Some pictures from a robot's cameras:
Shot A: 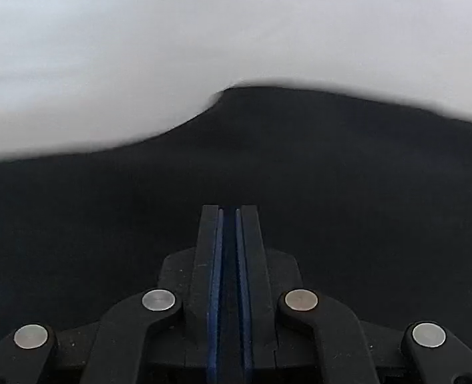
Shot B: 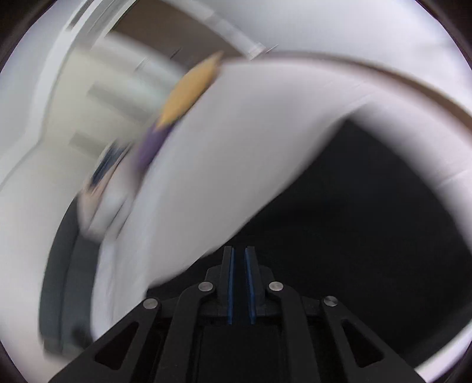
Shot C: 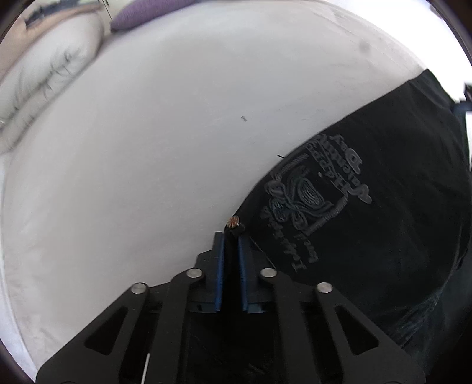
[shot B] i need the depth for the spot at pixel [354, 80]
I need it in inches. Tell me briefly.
Somewhere near 5.7 inches.
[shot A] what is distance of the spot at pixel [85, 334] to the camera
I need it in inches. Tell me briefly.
3.0 inches or so.
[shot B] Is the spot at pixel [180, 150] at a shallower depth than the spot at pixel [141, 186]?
yes
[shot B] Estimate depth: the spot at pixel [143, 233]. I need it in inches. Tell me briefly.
About 24.5 inches.
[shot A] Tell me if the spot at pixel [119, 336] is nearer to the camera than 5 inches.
yes
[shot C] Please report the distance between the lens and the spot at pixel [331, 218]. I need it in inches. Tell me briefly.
Somewhere near 5.0 inches.
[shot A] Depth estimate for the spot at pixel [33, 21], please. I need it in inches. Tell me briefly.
Estimated at 8.9 inches.
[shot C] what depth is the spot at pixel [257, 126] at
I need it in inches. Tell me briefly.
6.4 inches.
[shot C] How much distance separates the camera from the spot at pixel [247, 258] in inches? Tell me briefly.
I'd say 3.6 inches.
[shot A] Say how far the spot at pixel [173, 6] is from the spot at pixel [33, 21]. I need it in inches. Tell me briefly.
~3.9 inches
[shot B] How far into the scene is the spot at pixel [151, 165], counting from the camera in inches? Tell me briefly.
Maybe 43.5 inches.
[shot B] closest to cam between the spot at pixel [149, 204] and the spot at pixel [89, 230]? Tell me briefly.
I'd say the spot at pixel [149, 204].
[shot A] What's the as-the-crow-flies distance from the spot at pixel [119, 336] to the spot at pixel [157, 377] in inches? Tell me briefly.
~0.4 inches
